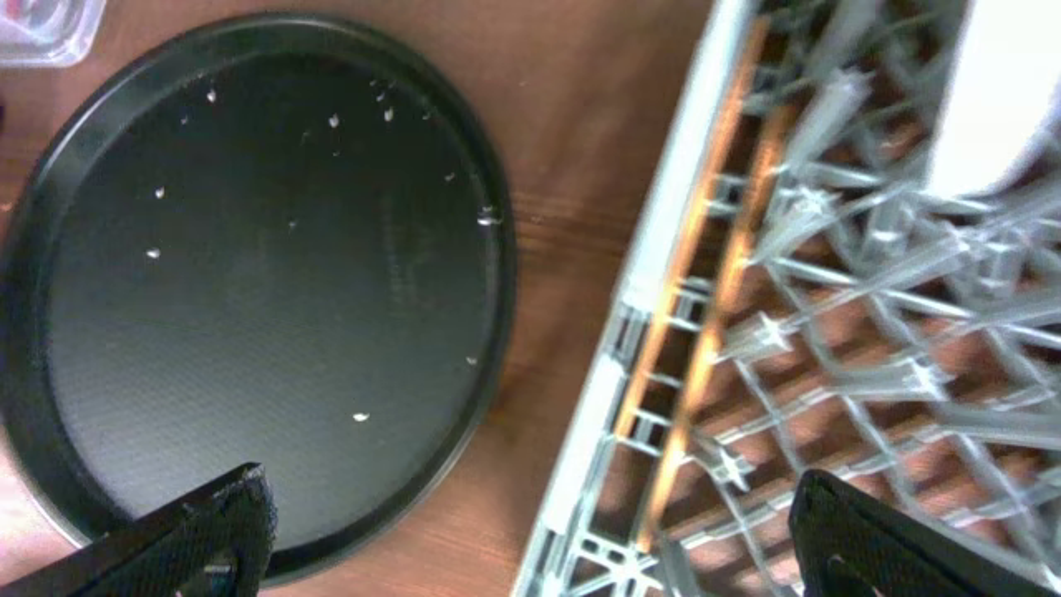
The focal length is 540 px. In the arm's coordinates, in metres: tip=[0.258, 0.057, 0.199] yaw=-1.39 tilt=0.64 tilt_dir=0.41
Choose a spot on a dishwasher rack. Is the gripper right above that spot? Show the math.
Dishwasher rack: pixel (831, 339)
Spot straight below the gripper: (576, 445)
Error right in the picture ~ 0.129 m
Error up in the picture ~ 0.049 m
Picture right, in the arm's axes = (cos(yaw), sin(yaw)) = (cos(-1.39), sin(-1.39)) = (0.180, -0.984)
Picture up, in the arm's axes = (-sin(yaw), cos(yaw)) = (0.984, 0.180)
Move = error right * picture right + error up * picture up = 0.129 * (0.180, -0.984) + 0.049 * (0.984, 0.180) = (0.071, -0.118) m
Goal = tip + move = (0.258, 0.057) + (0.071, -0.118) = (0.329, -0.061) m
Length of the move = sqrt(0.071**2 + (-0.118)**2) = 0.138 m
Lined up (within 0.02 m)? 0.138 >= 0.02, so no
